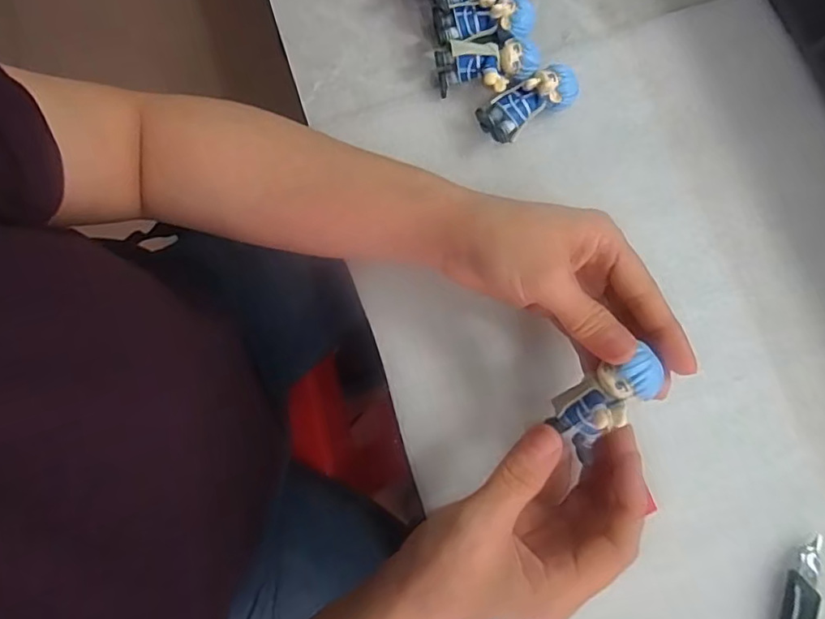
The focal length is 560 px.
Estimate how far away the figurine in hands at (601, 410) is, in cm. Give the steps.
Edge pixels: (560, 436), (660, 360)
Real size ~ 5.8 cm
Size in pixels = sqrt((660 - 560)**2 + (436 - 360)**2) = 126 px
Depth = focal length * real size / size in pixels = 560 * 5.8 / 126 = 25.8 cm
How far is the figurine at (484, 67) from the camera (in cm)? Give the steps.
Edge pixels: (432, 70), (539, 62)
Real size ~ 6.6 cm
Size in pixels = sqrt((539 - 432)**2 + (70 - 62)**2) = 107 px
Depth = focal length * real size / size in pixels = 560 * 6.6 / 107 = 34.5 cm
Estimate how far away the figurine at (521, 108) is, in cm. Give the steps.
Edge pixels: (482, 131), (574, 74)
Real size ~ 6.4 cm
Size in pixels = sqrt((574 - 482)**2 + (131 - 74)**2) = 108 px
Depth = focal length * real size / size in pixels = 560 * 6.4 / 108 = 33.2 cm
